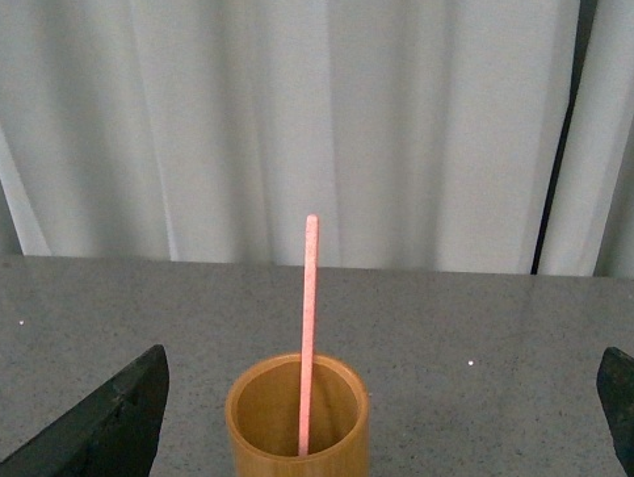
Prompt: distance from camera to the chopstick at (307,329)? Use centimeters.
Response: 31.4 centimeters from the camera.

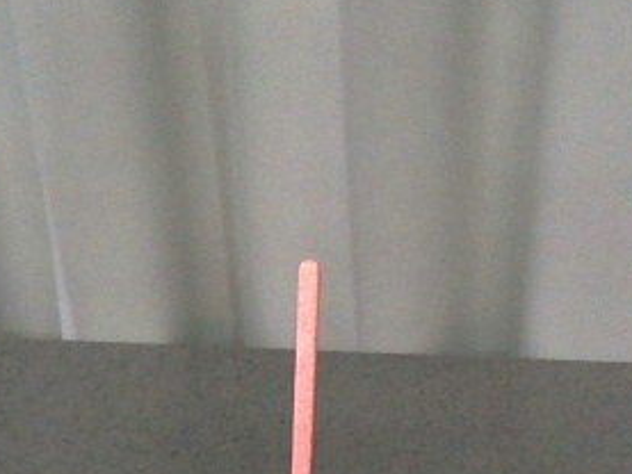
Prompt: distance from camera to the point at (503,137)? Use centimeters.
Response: 60.2 centimeters from the camera.

